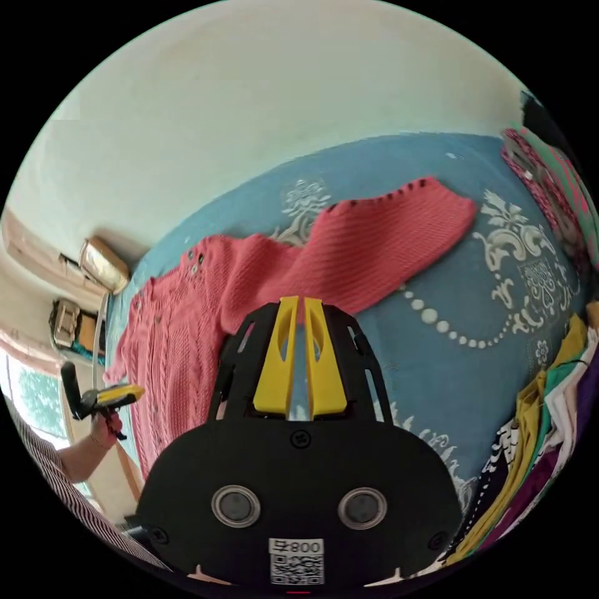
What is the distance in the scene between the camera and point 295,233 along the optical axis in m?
0.33

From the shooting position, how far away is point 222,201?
1.576 ft

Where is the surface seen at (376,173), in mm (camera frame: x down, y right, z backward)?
(-291, 166, -308)

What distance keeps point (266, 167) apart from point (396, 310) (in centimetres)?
56.7

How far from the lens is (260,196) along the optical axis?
41.3 cm

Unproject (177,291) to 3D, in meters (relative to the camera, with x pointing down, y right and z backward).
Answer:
(-0.032, -0.339, -0.402)

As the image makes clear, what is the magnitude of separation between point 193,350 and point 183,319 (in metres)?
0.08

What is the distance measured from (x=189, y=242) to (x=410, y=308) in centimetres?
61.8

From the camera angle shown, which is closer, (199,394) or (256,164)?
(199,394)

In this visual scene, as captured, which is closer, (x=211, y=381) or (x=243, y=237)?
(x=211, y=381)

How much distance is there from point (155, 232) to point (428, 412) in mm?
1080

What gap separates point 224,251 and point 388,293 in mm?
338

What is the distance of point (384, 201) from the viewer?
0.24 meters

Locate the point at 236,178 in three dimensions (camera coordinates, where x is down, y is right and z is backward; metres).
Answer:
(-0.425, -0.224, -0.483)

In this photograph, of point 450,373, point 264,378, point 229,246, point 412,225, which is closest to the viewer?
point 264,378

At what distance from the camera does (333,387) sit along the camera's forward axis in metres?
0.07

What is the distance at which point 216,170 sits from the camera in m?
0.44

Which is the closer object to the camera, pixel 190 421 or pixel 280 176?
pixel 190 421

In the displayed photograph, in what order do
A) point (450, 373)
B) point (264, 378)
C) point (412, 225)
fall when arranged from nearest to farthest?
point (264, 378), point (450, 373), point (412, 225)

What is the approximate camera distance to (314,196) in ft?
1.13

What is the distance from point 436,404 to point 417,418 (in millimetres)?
31

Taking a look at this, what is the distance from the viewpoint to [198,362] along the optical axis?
12.20 inches

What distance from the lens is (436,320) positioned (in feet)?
0.64
